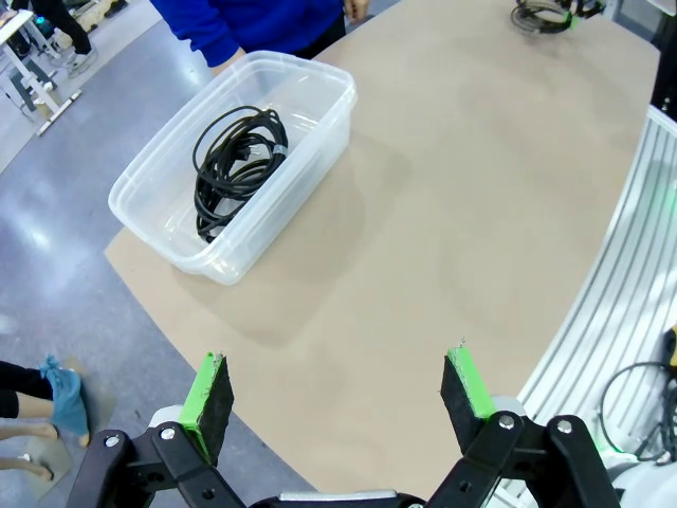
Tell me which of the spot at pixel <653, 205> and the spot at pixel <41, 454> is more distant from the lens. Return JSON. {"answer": "spot at pixel <41, 454>"}
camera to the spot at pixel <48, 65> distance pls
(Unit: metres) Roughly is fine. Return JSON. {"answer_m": 2.9}
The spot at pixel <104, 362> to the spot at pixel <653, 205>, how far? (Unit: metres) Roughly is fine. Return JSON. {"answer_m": 2.0}
